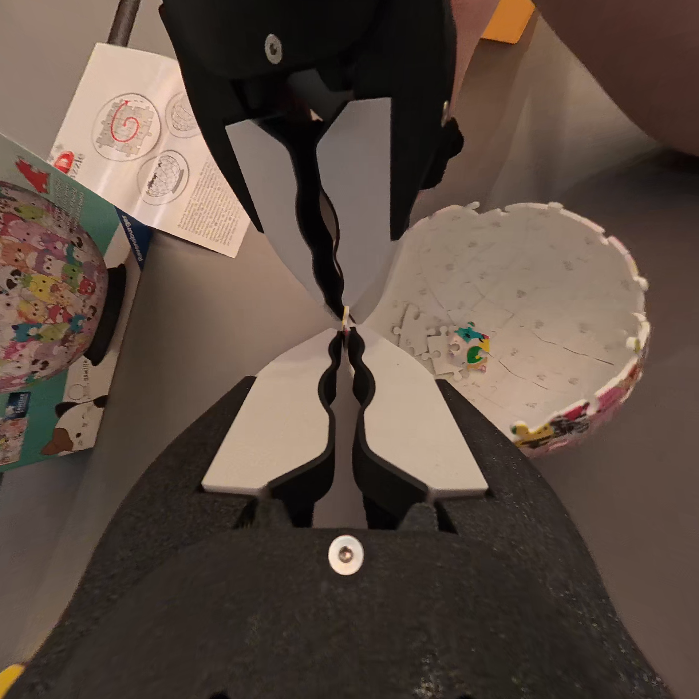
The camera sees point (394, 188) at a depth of 9.6 centimetres.
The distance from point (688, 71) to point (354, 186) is 19.4 centimetres.
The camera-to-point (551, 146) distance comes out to 22.7 centimetres.
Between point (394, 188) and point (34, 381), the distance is 25.1 centimetres.
